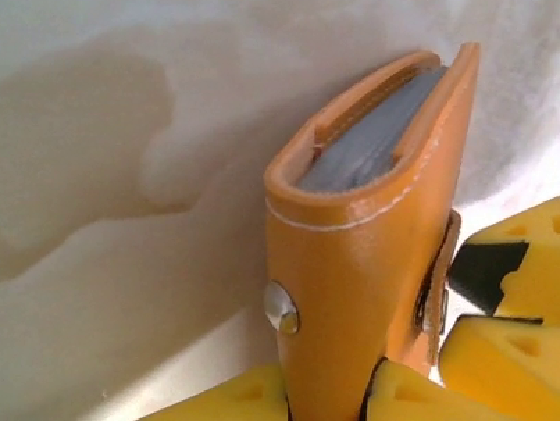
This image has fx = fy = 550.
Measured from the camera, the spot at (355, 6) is 10 cm away.
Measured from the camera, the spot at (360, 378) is 7 cm away.
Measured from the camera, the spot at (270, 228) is 7 cm away.
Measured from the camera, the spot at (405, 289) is 9 cm away.
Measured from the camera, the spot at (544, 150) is 21 cm away.
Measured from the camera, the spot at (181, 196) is 9 cm away.
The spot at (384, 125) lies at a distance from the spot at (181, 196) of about 3 cm.
